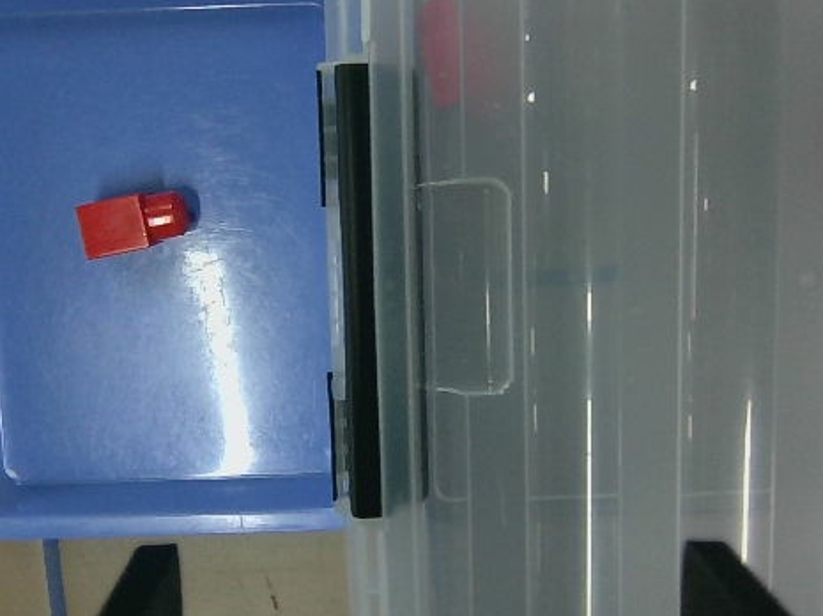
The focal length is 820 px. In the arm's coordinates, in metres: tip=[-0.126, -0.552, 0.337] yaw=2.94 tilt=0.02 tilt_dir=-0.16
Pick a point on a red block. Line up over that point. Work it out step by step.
Red block: at (133, 222)
Spot straight below the gripper: (411, 359)
Error right in the image: about -0.150 m
Error up in the image: about 0.046 m
Image right, in the arm's axes = (cos(yaw), sin(yaw)) = (cos(2.94), sin(2.94)) = (-0.980, 0.200)
Image up, in the arm's axes = (-sin(yaw), cos(yaw)) = (-0.200, -0.980)
Move = error right * image right + error up * image up = -0.150 * (-0.980, 0.200) + 0.046 * (-0.200, -0.980) = (0.138, -0.075) m
Goal = tip + move = (-0.126, -0.552) + (0.138, -0.075) = (0.012, -0.627) m
Length of the move = sqrt(0.138^2 + (-0.075)^2) = 0.157 m
Already lined up (within 0.02 m)? 0.157 >= 0.02, so no
